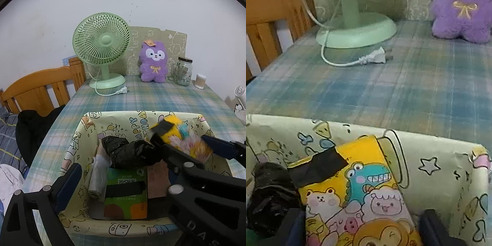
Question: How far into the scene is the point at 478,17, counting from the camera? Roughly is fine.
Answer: The point at 478,17 sits about 443 millimetres away.

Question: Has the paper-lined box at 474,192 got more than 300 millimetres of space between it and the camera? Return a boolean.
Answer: False

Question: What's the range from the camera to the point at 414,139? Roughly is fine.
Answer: 155 millimetres.

